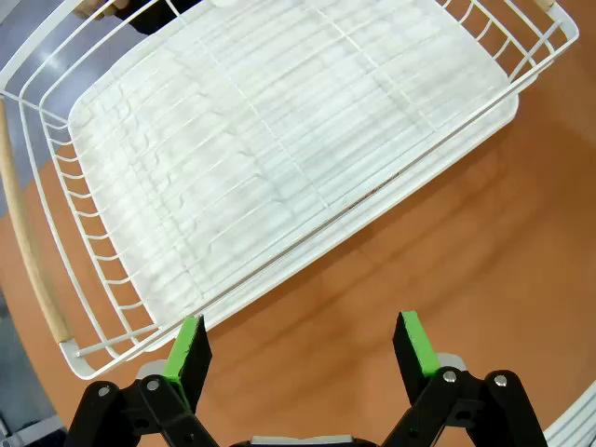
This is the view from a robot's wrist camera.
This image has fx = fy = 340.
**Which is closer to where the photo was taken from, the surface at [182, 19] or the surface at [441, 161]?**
the surface at [441, 161]

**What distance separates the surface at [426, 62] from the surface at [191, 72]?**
24.7 centimeters

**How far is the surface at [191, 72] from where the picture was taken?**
32.9 centimeters

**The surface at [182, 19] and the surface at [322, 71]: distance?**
19.2 centimeters

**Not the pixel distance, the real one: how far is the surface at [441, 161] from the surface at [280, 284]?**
18.3 centimeters

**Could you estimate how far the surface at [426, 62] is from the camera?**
29.6 centimeters

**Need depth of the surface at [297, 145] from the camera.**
30.4 centimeters

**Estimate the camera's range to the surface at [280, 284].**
29.6 centimeters

